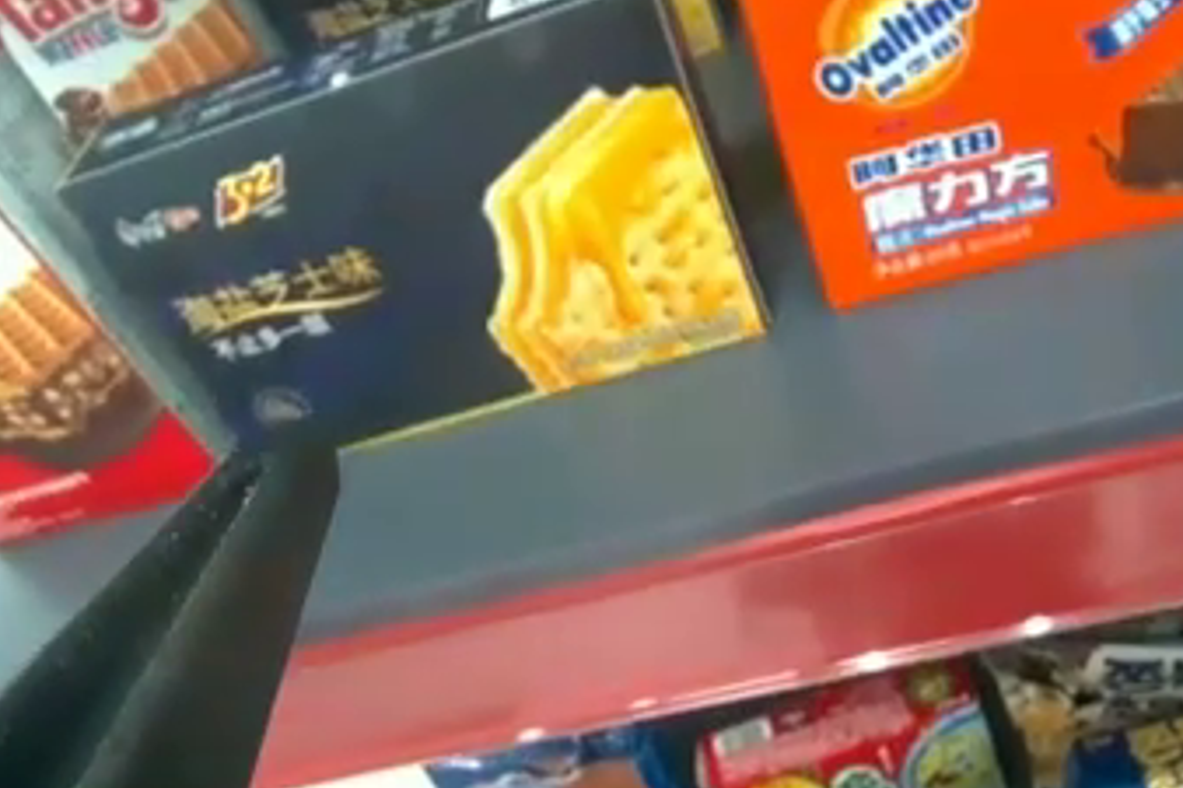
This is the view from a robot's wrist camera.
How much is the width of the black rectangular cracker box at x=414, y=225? about 10.5 centimeters
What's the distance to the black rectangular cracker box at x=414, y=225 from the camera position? about 29.7 centimeters
